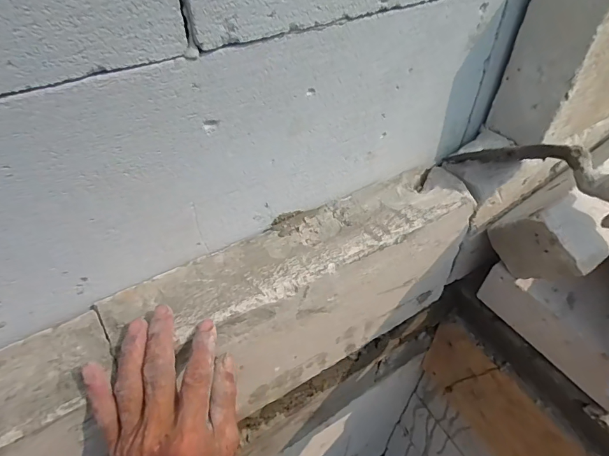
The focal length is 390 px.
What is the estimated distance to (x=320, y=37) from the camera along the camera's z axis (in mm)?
297

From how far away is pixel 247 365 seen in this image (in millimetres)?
381

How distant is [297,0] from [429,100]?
0.666 feet

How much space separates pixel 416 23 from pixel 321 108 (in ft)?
0.367

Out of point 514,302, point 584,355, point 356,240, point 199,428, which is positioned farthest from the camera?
point 514,302

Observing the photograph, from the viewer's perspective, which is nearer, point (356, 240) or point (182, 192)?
point (182, 192)

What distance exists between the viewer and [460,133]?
1.592 ft

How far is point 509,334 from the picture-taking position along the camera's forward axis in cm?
53.1

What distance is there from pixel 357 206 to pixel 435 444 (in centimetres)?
71.6

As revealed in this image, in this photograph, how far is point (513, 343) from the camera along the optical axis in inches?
20.90

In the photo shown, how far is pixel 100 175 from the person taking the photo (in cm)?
27.1

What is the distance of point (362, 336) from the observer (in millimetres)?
487

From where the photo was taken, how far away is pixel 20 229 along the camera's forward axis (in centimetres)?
27.0

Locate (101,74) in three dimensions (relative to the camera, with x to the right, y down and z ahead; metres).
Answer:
(-0.124, -0.094, 0.236)

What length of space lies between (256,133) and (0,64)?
6.53 inches

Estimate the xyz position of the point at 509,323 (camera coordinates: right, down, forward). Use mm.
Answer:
(278, 129, 526)

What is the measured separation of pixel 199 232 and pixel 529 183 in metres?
0.415

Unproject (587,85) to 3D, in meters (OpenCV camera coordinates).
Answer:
(0.296, -0.150, 0.407)

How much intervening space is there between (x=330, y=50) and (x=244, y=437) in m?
0.438

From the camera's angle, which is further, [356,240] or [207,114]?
[356,240]

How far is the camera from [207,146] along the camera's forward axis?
30.3 cm

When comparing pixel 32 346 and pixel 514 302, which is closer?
pixel 32 346

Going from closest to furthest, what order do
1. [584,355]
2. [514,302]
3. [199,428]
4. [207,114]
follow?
[199,428], [207,114], [584,355], [514,302]
